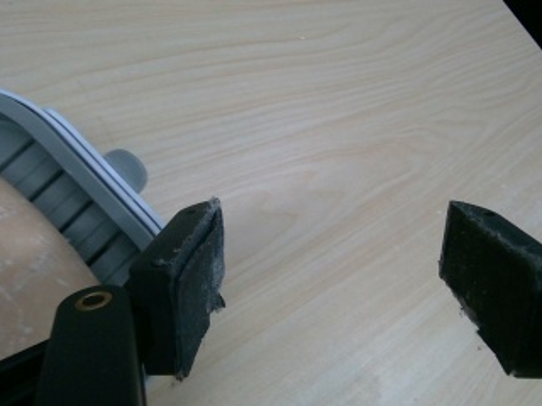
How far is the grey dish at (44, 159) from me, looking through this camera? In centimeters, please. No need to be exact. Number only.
15
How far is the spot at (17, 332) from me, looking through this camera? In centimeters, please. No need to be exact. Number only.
12
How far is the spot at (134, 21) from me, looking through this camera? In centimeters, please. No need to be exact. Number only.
25
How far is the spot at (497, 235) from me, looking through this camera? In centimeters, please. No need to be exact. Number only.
7
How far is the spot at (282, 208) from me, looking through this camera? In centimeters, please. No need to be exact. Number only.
23
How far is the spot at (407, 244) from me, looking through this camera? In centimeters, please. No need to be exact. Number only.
25
